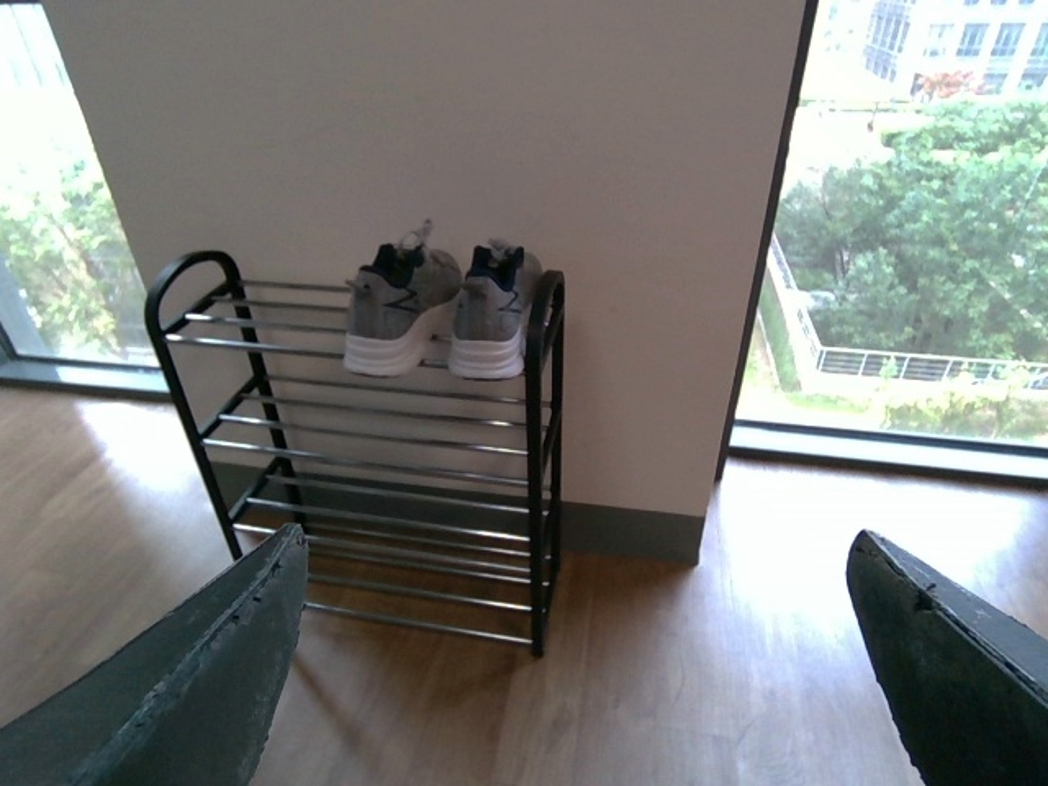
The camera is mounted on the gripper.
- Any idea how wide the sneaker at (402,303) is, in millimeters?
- I'd say 100 millimeters.
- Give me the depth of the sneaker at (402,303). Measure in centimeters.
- The sneaker at (402,303) sits about 67.7 centimeters away.
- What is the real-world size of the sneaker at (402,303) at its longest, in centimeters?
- Somewhere around 16.4 centimeters.
